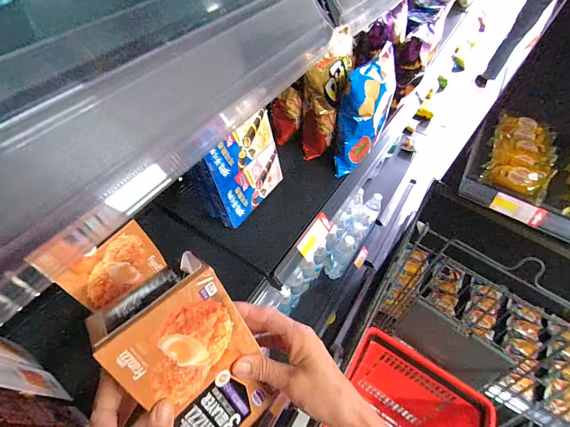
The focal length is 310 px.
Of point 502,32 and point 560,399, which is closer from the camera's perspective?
point 560,399

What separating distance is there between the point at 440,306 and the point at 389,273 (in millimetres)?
207

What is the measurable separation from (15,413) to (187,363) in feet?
0.43

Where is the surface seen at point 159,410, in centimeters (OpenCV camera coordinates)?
(-10.7, 16.8, 26.1)

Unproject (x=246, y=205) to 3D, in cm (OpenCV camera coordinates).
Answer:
(-6.7, -1.5, 53.2)

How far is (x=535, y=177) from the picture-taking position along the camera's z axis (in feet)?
1.93

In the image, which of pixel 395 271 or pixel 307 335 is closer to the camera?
pixel 307 335

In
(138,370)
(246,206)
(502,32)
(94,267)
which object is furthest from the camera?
(502,32)

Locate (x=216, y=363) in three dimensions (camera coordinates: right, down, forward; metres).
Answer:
(-0.067, 0.145, 0.298)

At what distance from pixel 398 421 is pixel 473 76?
2.46 meters

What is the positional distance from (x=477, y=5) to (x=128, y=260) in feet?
8.75

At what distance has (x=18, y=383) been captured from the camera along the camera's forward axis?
0.955ft

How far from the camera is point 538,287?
2.163 ft

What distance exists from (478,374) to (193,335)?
33.23 inches

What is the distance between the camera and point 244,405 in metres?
0.33

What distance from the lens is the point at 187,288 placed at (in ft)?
0.86

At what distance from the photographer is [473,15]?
2.07 metres

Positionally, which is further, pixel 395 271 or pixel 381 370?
pixel 395 271

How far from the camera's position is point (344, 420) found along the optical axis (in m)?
0.29

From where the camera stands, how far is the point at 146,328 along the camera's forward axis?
0.810 feet

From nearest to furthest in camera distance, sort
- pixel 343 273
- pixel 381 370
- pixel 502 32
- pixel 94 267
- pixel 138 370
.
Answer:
pixel 138 370 < pixel 94 267 < pixel 381 370 < pixel 343 273 < pixel 502 32

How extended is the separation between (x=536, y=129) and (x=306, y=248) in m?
0.58

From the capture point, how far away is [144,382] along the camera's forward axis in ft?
0.84
